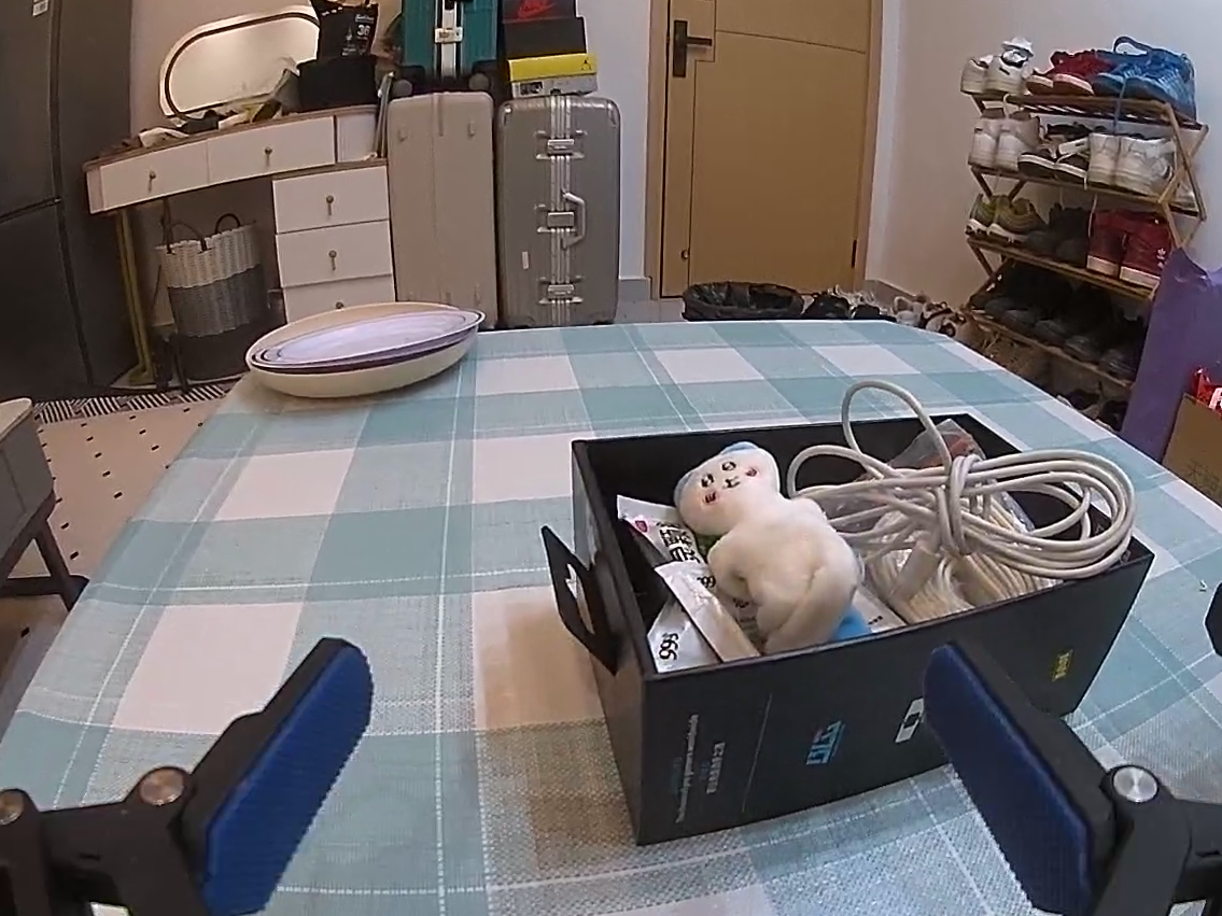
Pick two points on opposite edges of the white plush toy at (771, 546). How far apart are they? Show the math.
Real span ≈ 3.7 cm
Endpoints: (719, 586), (821, 509)
Apparent span = sqrt((821 - 719)^2 + (586 - 509)^2) = 128 px
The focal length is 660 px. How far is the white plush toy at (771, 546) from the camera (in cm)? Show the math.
Depth = focal length * real span / apparent span = 660 * 3.7 / 128 = 19.1 cm
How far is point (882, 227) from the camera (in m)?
2.48
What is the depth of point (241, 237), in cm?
162.3
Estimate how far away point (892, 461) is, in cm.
26.4
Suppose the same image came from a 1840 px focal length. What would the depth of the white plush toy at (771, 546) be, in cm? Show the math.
Depth = focal length * real span / apparent span = 1840 * 3.7 / 128 = 53.2 cm
